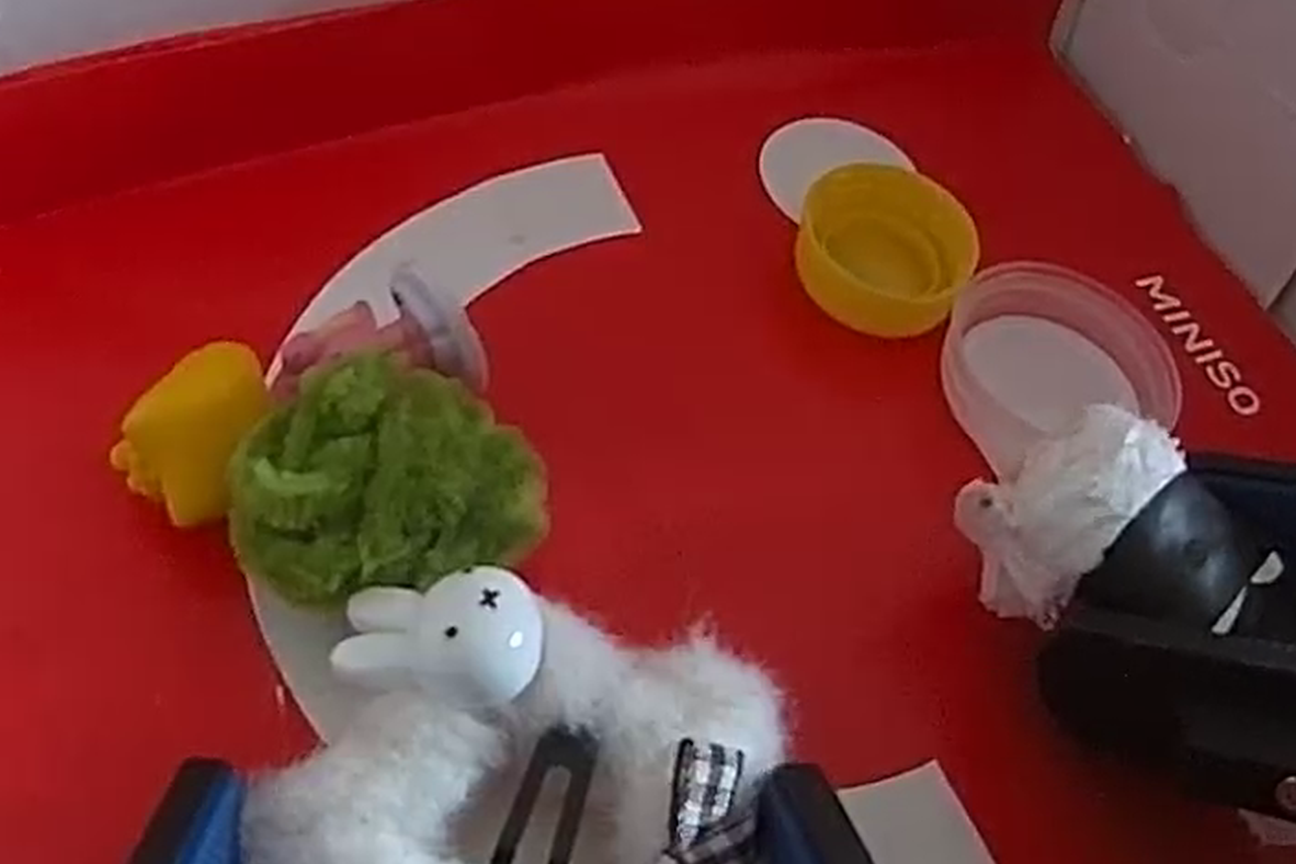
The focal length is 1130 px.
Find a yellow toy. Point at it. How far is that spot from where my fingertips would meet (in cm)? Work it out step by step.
Where the fingertips would meet: pixel (500, 792), depth ~ 13.1 cm
Yellow toy: pixel (186, 427), depth ~ 13.6 cm
Forward = object depth - fingertip depth = 13.6 - 13.1 = 0.5 cm
Right of the fingertips ~ -3.9 cm
Down from the fingertips ~ -4.4 cm
Total distance = sqrt(forward**2 + right**2 + down**2) = sqrt(0.5**2 + (-3.9)**2 + (-4.4)**2) = 5.9 cm
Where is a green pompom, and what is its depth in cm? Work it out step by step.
Pixel: (390, 477)
Edges: (230, 510), (522, 437)
Size in the image = sqrt((522 - 230)**2 + (510 - 437)**2) = 301 px
Physical size ~ 3.5 cm
Distance = focal length * physical size / size in the image = 1130 * 3.5 / 301 = 13.1 cm
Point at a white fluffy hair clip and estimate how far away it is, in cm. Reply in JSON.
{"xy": [370, 841], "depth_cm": 10.9}
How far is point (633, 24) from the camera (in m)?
0.194
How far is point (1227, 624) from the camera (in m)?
0.120
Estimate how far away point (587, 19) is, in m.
0.190
